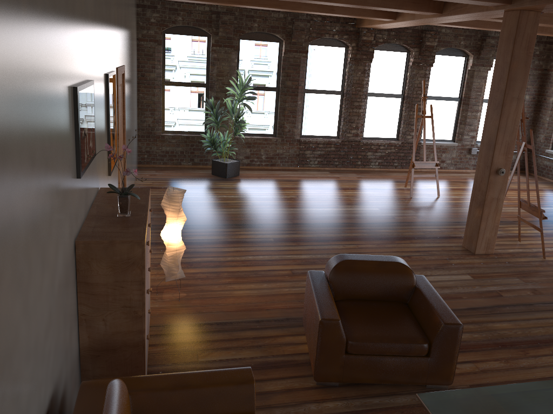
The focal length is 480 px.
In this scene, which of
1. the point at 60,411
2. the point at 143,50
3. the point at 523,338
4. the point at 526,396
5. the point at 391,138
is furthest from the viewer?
the point at 391,138

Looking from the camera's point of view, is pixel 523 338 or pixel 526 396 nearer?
pixel 526 396

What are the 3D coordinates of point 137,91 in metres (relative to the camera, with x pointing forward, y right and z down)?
(9.47, -2.74, -1.86)

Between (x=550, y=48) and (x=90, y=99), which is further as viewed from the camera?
(x=550, y=48)

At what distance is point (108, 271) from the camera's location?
2926 millimetres

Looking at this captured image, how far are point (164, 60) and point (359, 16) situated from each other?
394 cm

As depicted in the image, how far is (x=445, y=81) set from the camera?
36.3ft

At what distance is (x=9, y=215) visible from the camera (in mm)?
1633

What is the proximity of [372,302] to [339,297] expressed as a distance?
0.94 ft

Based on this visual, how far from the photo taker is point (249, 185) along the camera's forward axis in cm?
898

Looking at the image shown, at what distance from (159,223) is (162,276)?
168 cm

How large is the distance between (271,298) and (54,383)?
269 cm

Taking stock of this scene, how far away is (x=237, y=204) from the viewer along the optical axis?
781cm

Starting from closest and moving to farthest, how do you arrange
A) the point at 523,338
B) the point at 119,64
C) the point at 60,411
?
the point at 60,411, the point at 523,338, the point at 119,64

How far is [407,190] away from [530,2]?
4.68 metres

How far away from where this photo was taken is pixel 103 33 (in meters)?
4.11

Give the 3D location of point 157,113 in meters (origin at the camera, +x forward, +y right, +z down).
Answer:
(9.69, -2.41, -1.45)

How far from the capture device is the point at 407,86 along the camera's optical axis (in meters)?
10.8

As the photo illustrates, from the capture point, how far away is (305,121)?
10558 millimetres

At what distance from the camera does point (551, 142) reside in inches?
445

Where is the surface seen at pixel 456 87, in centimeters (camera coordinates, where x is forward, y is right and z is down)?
(1117, 420, -229)

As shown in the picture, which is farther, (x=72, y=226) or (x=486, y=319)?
(x=486, y=319)

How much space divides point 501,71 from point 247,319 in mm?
4277
